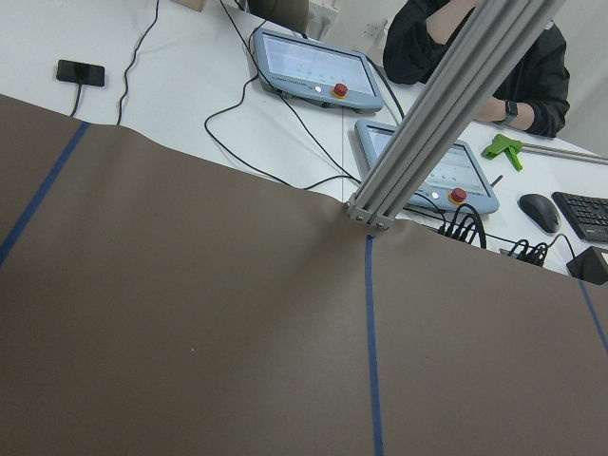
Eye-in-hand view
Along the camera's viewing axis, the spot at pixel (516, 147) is 1161 mm out.
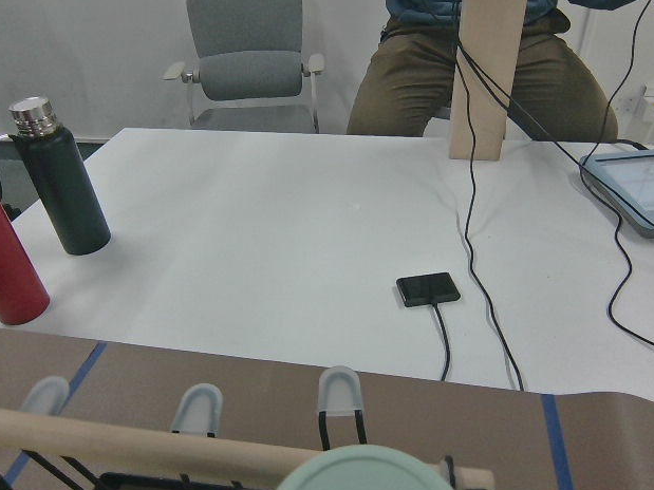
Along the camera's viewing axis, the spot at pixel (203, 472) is 186 mm out.
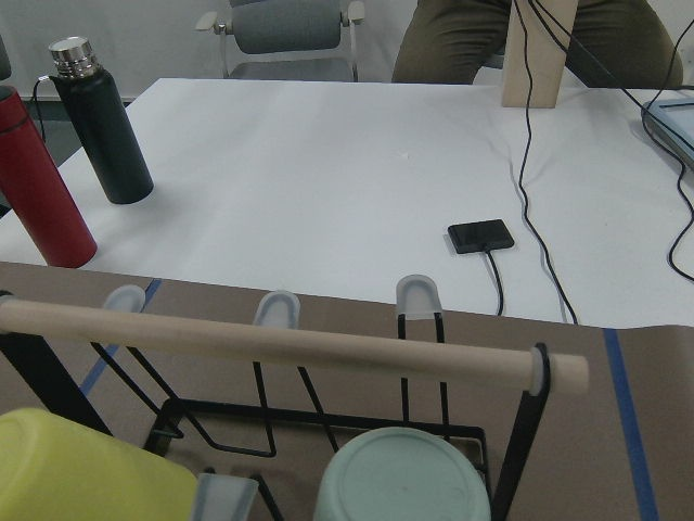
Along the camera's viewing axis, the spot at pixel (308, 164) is 809 mm out.
